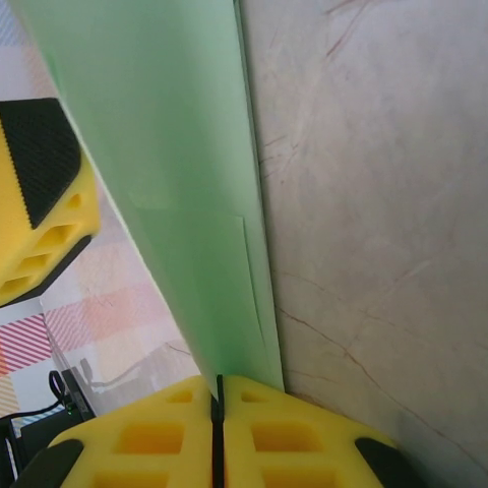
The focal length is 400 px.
[request] In the gripper's own coordinates, how far up or down is the pale green paper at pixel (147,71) from its approach axis (cm)? No need to be exact.
[reply] Move 7 centimeters up.
[request] On which side, left or right, of the fingers is the pale green paper?
[reply] I'd say left.
